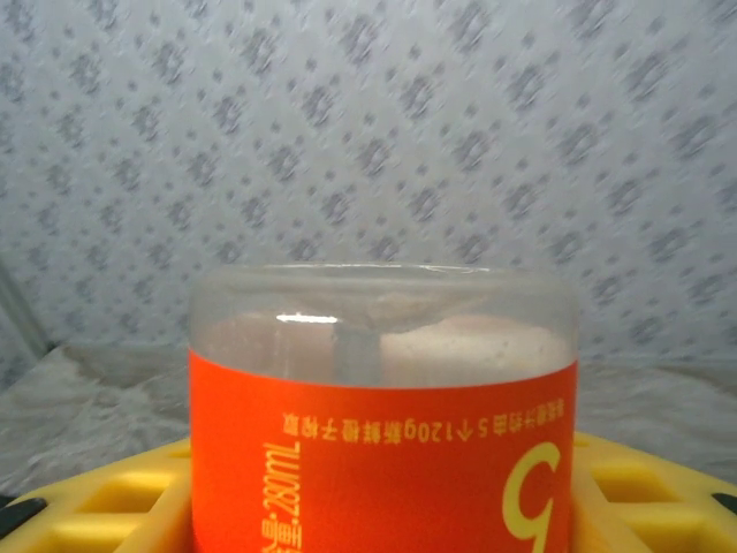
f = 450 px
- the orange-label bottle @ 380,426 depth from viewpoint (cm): 5.3
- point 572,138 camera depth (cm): 49.5
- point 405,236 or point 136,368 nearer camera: point 405,236
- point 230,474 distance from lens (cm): 5.7
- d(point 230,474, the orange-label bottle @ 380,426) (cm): 2.1
